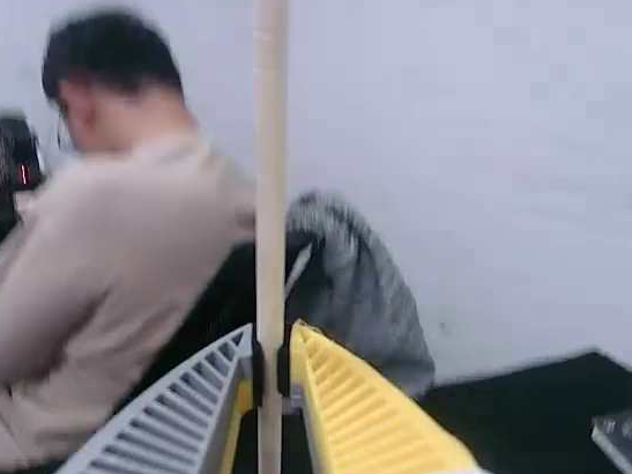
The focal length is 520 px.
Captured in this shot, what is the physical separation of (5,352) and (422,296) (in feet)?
2.36

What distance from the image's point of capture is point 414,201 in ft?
3.33

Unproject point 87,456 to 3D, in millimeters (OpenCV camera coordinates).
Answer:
(-36, 35, 82)

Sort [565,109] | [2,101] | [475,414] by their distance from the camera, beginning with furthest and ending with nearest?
[2,101], [565,109], [475,414]

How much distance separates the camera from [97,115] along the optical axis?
0.65 m

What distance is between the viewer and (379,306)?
57.8 cm

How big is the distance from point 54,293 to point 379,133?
2.320 feet

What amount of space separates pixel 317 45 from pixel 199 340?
84.1 cm

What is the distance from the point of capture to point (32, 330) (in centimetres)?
53.9

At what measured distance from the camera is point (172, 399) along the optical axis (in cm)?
9.7

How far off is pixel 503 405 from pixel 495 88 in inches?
19.89

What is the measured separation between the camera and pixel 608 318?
774 millimetres

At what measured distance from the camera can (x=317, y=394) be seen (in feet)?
0.34

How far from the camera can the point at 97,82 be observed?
0.64m

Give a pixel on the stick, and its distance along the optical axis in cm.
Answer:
(272, 145), 11.0 cm

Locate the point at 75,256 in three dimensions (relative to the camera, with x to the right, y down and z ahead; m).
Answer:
(-0.243, 0.019, 0.523)

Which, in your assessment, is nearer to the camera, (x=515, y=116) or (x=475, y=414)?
(x=475, y=414)

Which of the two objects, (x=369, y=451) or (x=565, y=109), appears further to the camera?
(x=565, y=109)
